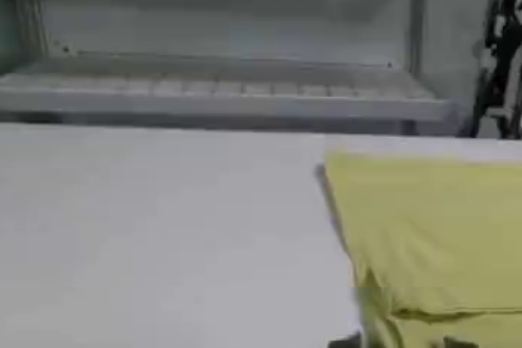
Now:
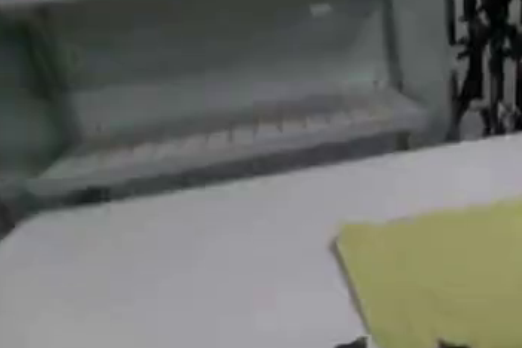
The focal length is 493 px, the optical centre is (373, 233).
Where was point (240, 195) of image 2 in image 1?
[194, 146]
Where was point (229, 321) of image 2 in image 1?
[101, 330]
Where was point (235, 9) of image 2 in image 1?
out of view
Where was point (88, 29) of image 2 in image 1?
out of view
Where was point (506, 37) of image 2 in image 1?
out of view
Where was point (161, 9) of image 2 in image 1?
out of view
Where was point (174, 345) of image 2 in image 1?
out of view
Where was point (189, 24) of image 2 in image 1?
out of view
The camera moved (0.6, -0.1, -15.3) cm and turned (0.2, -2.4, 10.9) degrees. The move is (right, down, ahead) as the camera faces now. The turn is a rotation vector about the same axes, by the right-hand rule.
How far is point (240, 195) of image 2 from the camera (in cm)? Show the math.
Same point in image 1: (194, 146)
Lens distortion: small
Corrected for the turn = (194, 146) rotated by (-0.2, 2.4, -10.9) degrees = (204, 182)
Parallax in x = 204 - 240 = -36 px
Pixels from centre = 204 - 373 = -169 px
Depth = (focal length · move right - pixels from centre · move ahead) / parallax = (493 · 0.6 - (-169) · (-15.3)) / (-36) = (295.8 - 2585.7) / (-36) = -2289.9 / (-36) = 63.6 cm
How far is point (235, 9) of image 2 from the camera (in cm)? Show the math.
Same point in image 1: out of view, so can't triangulate
Estimated depth ≈ 132.0 cm
